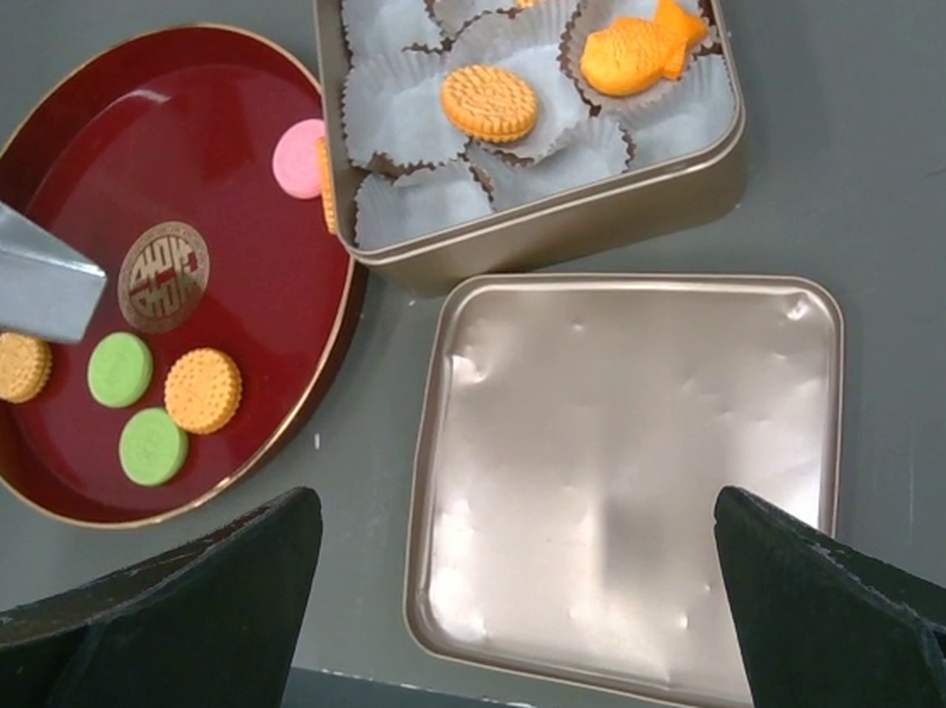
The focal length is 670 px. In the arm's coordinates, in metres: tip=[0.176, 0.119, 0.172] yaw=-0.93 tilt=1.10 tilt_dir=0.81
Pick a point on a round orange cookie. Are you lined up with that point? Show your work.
Round orange cookie: at (489, 102)
Going straight down, the gripper lands at: (633, 525)
Error right in the image ≈ -0.061 m
Error up in the image ≈ 0.205 m
Image right, in the arm's axes = (cos(yaw), sin(yaw)) = (cos(-0.93), sin(-0.93)) = (0.598, -0.802)
Image up, in the arm's axes = (-sin(yaw), cos(yaw)) = (0.802, 0.598)
Move = error right * image right + error up * image up = -0.061 * (0.598, -0.802) + 0.205 * (0.802, 0.598) = (0.128, 0.172) m
Goal = tip + move = (0.176, 0.119) + (0.128, 0.172) = (0.304, 0.291) m
Length of the move = sqrt(0.128^2 + 0.172^2) = 0.214 m
Lined up (within 0.02 m)? 0.214 >= 0.02, so no
